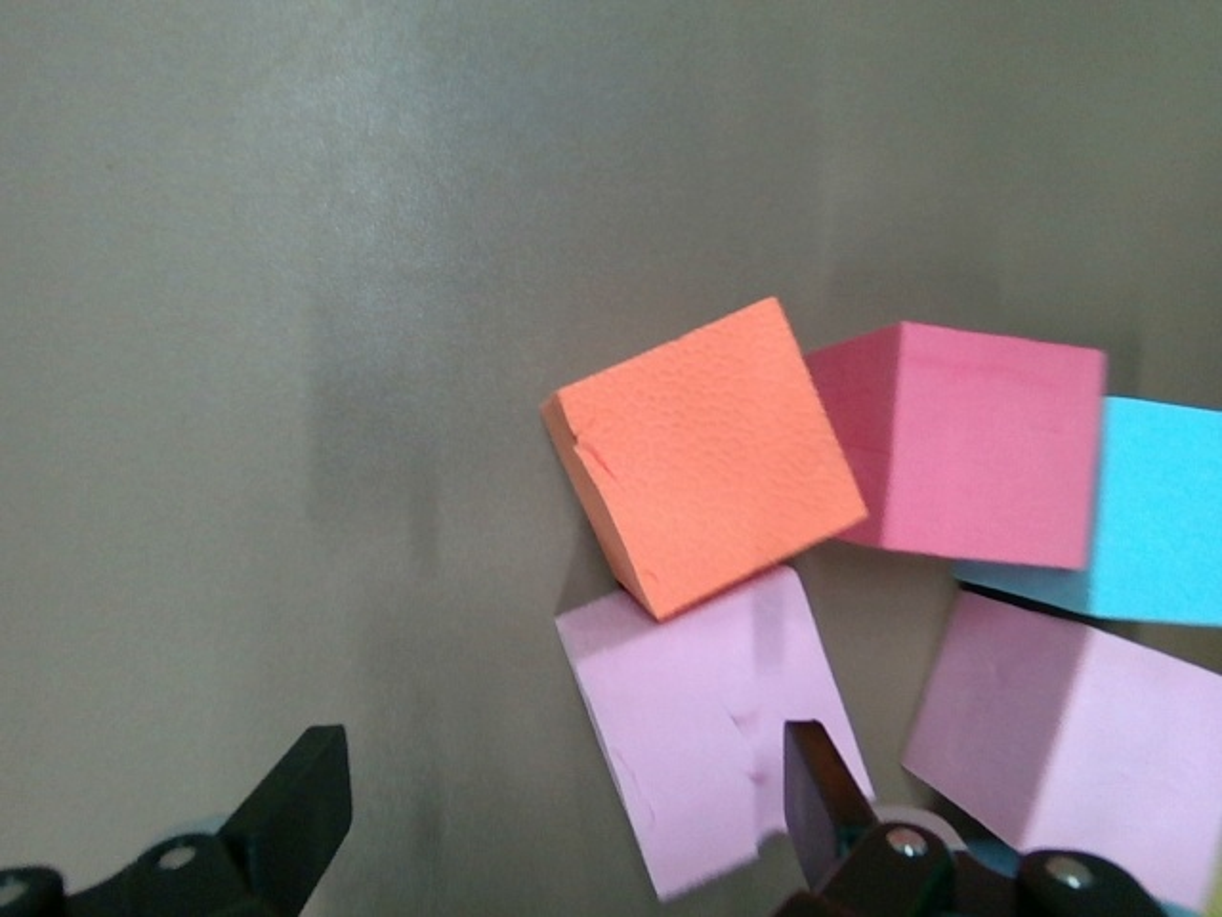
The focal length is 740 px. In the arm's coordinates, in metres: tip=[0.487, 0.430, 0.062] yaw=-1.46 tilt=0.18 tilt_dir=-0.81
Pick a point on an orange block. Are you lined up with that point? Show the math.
Orange block: pixel (709, 449)
Where the gripper would land: (548, 653)
Error right in the image ≈ 0.035 m
Error up in the image ≈ 0.062 m
Image right, in the arm's axes = (cos(yaw), sin(yaw)) = (cos(-1.46), sin(-1.46)) = (0.111, -0.994)
Image up, in the arm's axes = (-sin(yaw), cos(yaw)) = (0.994, 0.111)
Move = error right * image right + error up * image up = 0.035 * (0.111, -0.994) + 0.062 * (0.994, 0.111) = (0.066, -0.028) m
New position = tip + move = (0.487, 0.430) + (0.066, -0.028) = (0.553, 0.402) m
Distance to move = sqrt(0.066^2 + (-0.028)^2) = 0.072 m
Lined up (within 0.02 m)? 0.072 >= 0.02, so no
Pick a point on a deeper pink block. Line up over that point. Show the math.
Deeper pink block: pixel (974, 438)
Where the gripper would land: (548, 653)
Error right in the image ≈ 0.108 m
Error up in the image ≈ 0.063 m
Image right, in the arm's axes = (cos(yaw), sin(yaw)) = (cos(-1.46), sin(-1.46)) = (0.111, -0.994)
Image up, in the arm's axes = (-sin(yaw), cos(yaw)) = (0.994, 0.111)
Move = error right * image right + error up * image up = 0.108 * (0.111, -0.994) + 0.063 * (0.994, 0.111) = (0.075, -0.100) m
New position = tip + move = (0.487, 0.430) + (0.075, -0.100) = (0.562, 0.330) m
Distance to move = sqrt(0.075^2 + (-0.100)^2) = 0.125 m
Lined up to begin with (within 0.02 m)? 0.125 >= 0.02, so no
